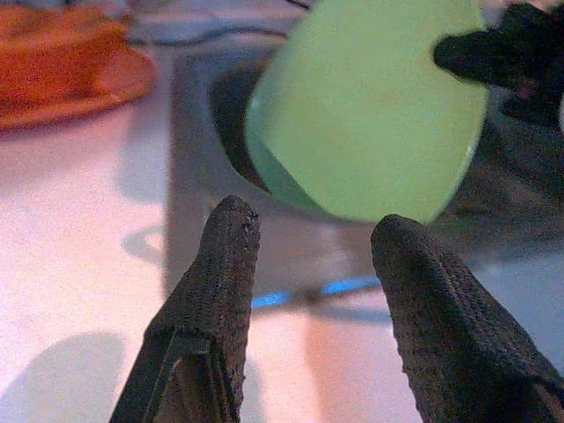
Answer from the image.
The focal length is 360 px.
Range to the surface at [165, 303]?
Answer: 6.5 centimeters
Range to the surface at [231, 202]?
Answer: 10.1 centimeters
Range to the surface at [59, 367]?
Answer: 13.1 centimeters
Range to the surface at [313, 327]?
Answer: 14.3 centimeters
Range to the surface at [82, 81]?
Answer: 29.7 centimeters
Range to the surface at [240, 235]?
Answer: 8.6 centimeters
